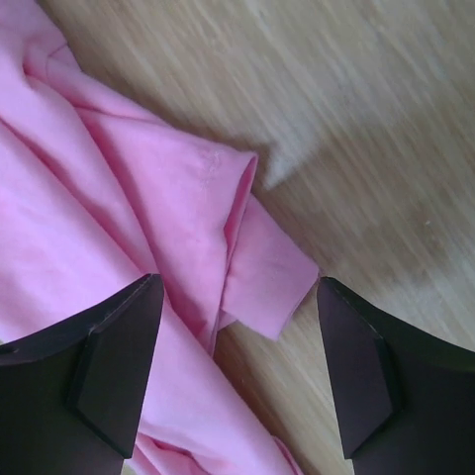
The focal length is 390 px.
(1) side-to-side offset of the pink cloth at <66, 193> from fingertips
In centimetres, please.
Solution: left by 8.1 centimetres
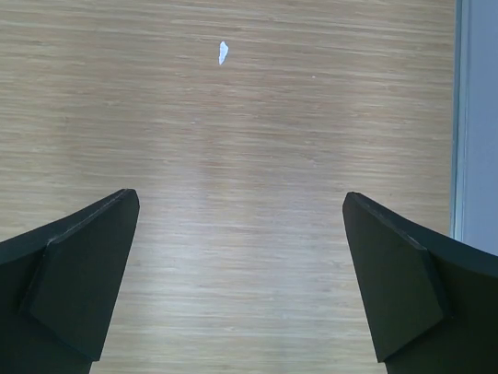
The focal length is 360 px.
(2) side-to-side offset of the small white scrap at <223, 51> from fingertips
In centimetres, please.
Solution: left by 2.5 centimetres
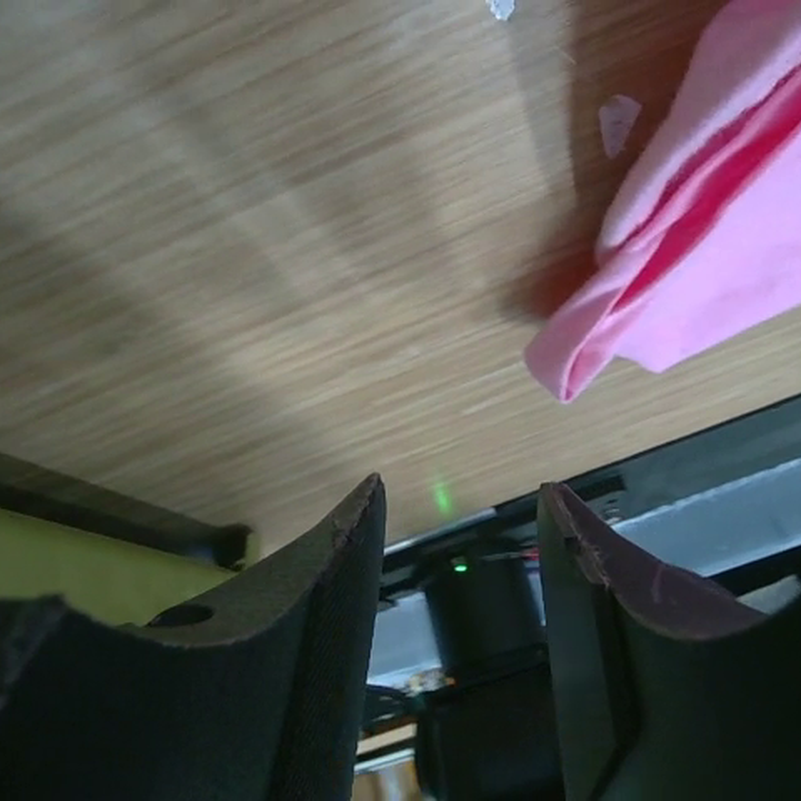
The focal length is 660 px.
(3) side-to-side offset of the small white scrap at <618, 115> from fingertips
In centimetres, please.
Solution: right by 3.2 centimetres
